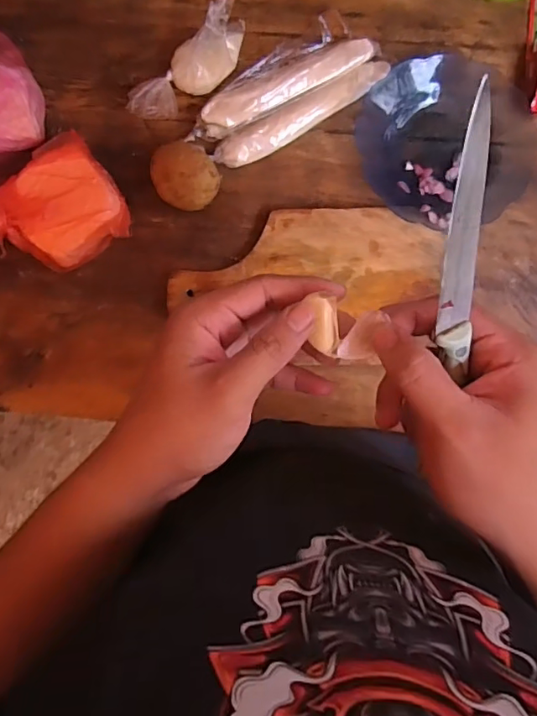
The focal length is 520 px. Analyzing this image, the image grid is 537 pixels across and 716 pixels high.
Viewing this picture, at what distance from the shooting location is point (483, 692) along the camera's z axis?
22.3 centimetres

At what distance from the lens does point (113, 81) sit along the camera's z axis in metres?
0.535

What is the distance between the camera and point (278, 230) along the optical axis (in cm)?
53.8

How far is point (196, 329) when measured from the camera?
0.273 meters

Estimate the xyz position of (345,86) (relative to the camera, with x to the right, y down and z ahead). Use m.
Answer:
(0.082, -0.289, 0.513)

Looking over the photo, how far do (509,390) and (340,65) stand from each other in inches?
16.14

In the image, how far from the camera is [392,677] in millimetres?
222

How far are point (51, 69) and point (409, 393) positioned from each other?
538 mm

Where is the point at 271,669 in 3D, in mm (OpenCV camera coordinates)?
(1, 112, 220)

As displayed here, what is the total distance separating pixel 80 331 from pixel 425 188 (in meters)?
0.403

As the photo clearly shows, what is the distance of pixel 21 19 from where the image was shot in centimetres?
53.8

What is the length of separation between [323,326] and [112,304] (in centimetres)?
35.2

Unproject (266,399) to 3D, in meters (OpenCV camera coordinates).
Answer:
(-0.003, 0.038, 0.581)

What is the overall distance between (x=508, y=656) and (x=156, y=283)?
434 millimetres

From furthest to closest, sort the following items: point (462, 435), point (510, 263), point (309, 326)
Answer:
point (510, 263)
point (309, 326)
point (462, 435)

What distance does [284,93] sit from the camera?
512mm

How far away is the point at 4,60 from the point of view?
506 mm

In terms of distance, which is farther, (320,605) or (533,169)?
(533,169)

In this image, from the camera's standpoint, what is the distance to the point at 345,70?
20.05 inches

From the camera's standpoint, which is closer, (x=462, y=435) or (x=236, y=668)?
(x=236, y=668)

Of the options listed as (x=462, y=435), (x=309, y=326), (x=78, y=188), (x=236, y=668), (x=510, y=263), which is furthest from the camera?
(x=510, y=263)

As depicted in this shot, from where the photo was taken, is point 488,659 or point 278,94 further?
point 278,94
